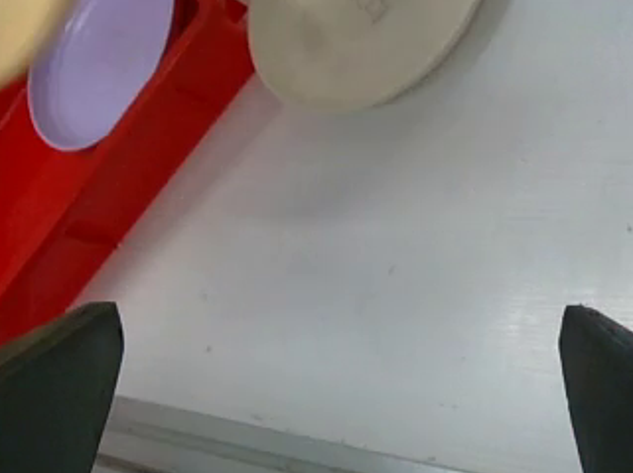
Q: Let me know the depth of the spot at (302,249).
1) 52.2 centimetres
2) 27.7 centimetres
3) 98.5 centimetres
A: 1
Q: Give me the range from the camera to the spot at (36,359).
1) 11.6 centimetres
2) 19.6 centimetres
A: 1
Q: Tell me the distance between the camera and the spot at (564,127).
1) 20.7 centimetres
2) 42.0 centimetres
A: 2
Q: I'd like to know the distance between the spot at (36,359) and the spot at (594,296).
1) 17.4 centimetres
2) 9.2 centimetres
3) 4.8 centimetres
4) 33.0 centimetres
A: 4
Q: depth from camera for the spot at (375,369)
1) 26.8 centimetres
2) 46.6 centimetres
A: 2
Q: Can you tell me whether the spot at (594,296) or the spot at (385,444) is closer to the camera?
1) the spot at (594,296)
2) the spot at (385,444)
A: 1
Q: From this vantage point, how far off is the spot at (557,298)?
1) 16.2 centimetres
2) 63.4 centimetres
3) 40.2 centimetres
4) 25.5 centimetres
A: 3
